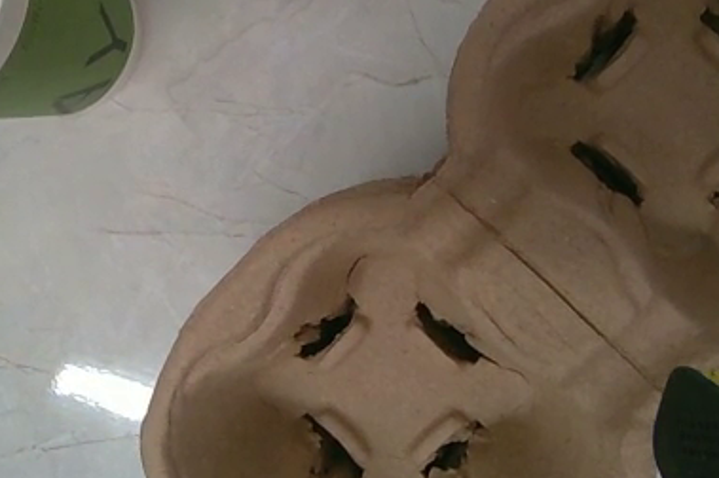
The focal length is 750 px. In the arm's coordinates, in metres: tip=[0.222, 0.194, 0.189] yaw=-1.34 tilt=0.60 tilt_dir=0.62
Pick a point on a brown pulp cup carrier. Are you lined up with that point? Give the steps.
Brown pulp cup carrier: pixel (496, 243)
Where the gripper would land, going straight down: (391, 299)
Offset right in the picture: about 0.027 m
Offset up in the picture: about 0.016 m
Picture right, in the arm's axes = (cos(yaw), sin(yaw)) = (cos(-1.34), sin(-1.34)) = (0.229, -0.973)
Picture up, in the arm's axes = (-sin(yaw), cos(yaw)) = (0.973, 0.229)
Move = offset right * picture right + offset up * picture up = 0.027 * (0.229, -0.973) + 0.016 * (0.973, 0.229) = (0.022, -0.023) m
Goal = tip + move = (0.222, 0.194) + (0.022, -0.023) = (0.244, 0.171) m
Distance to move = sqrt(0.022^2 + (-0.023)^2) = 0.032 m
Lined up (within 0.02 m)? 0.032 >= 0.02, so no
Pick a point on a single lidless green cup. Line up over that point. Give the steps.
Single lidless green cup: pixel (50, 25)
Where the gripper would land, going straight down: (391, 299)
Offset right in the picture: about -0.097 m
Offset up in the picture: about 0.078 m
Picture right, in the arm's axes = (cos(yaw), sin(yaw)) = (cos(-1.34), sin(-1.34)) = (0.229, -0.973)
Picture up, in the arm's axes = (-sin(yaw), cos(yaw)) = (0.973, 0.229)
Move = offset right * picture right + offset up * picture up = -0.097 * (0.229, -0.973) + 0.078 * (0.973, 0.229) = (0.054, 0.112) m
Goal = tip + move = (0.222, 0.194) + (0.054, 0.112) = (0.276, 0.306) m
Distance to move = sqrt(0.054^2 + 0.112^2) = 0.124 m
Lined up before moving (within 0.02 m)? 0.124 >= 0.02, so no
